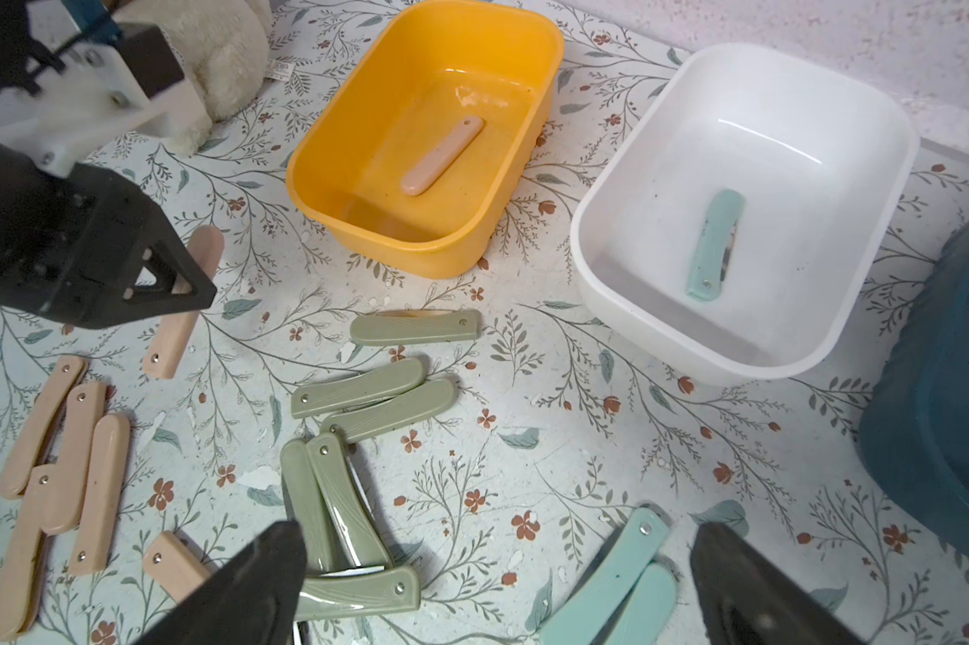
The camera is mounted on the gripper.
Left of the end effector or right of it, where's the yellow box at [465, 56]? Left
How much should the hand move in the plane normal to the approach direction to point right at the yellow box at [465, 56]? 3.8 cm to the left; 12.1 cm up
